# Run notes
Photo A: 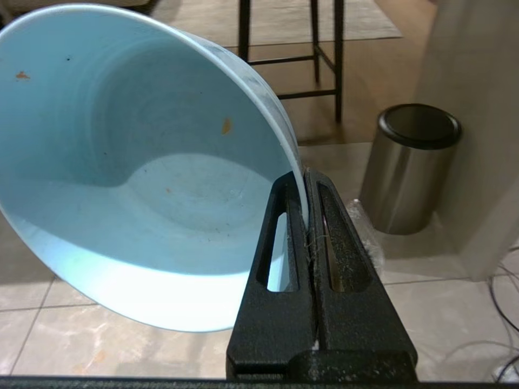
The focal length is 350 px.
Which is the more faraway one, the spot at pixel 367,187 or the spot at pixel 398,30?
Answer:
Seen from the camera, of the spot at pixel 367,187 and the spot at pixel 398,30 the further one is the spot at pixel 398,30.
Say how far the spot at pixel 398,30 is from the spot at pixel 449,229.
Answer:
The 3D distance between the spot at pixel 398,30 and the spot at pixel 449,229 comes to 1.711 metres.
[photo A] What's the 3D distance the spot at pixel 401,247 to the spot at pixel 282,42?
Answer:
A straight line from the spot at pixel 401,247 to the spot at pixel 282,42 would be 1.616 metres long.
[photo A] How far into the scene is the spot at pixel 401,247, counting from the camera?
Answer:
The spot at pixel 401,247 appears at a camera distance of 0.969 metres.
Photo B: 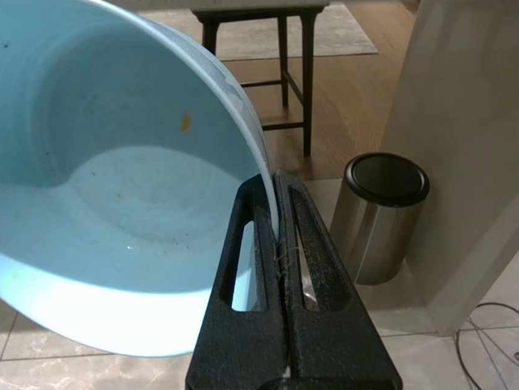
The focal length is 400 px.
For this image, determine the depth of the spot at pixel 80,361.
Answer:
Along the camera's viewing axis, the spot at pixel 80,361 is 0.949 metres out.
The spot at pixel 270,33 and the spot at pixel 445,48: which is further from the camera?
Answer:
For the spot at pixel 270,33 versus the spot at pixel 445,48, the deeper object is the spot at pixel 270,33.
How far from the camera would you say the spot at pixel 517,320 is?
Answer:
The camera sees the spot at pixel 517,320 at a depth of 1.070 metres.
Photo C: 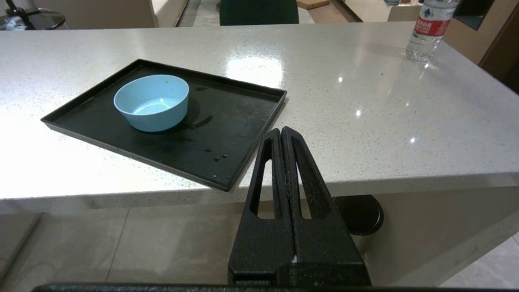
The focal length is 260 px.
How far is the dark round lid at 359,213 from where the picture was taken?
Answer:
From the viewpoint of this photo, the dark round lid at 359,213 is 0.941 metres away.
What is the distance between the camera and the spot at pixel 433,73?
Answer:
Looking through the camera, the spot at pixel 433,73 is about 0.586 metres away.
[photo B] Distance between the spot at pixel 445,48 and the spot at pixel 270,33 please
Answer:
The Euclidean distance from the spot at pixel 445,48 to the spot at pixel 270,33 measures 1.714 metres.
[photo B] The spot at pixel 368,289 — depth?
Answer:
The spot at pixel 368,289 sits 1.123 metres from the camera.
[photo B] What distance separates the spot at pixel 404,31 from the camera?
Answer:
The distance between the lens and the spot at pixel 404,31 is 2.520 metres.
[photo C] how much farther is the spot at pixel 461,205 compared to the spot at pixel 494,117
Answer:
The spot at pixel 461,205 is more remote from the camera than the spot at pixel 494,117 by 0.142 metres.
